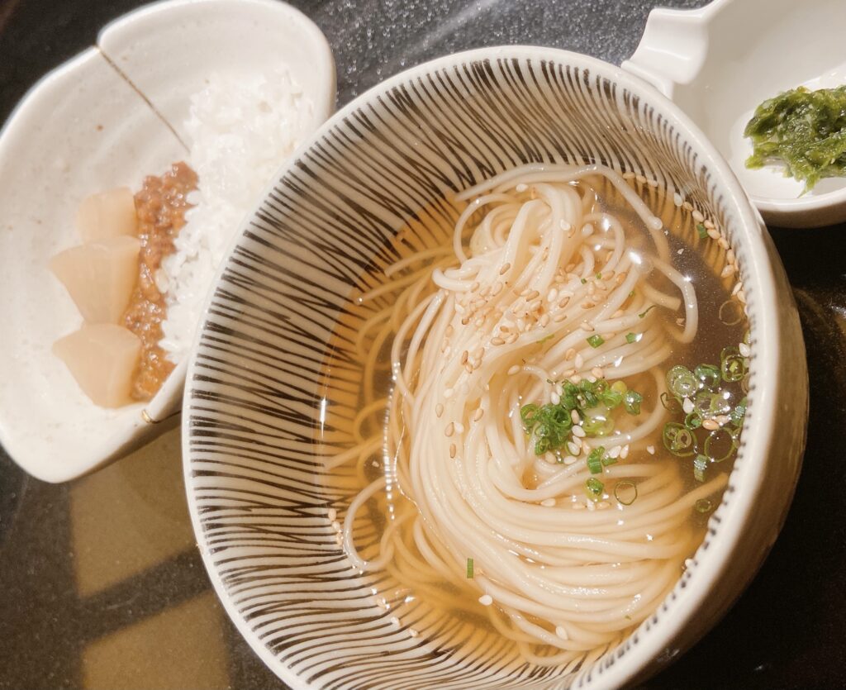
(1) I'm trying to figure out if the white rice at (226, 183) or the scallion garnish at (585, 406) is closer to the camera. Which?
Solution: The scallion garnish
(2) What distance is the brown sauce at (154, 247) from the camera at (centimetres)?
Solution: 30 centimetres
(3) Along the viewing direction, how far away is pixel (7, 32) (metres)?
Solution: 0.31 metres
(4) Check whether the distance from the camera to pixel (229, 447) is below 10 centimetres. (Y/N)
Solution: N
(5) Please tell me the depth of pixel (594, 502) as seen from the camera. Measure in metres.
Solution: 0.22 metres
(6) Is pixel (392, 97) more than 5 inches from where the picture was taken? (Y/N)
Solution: Y
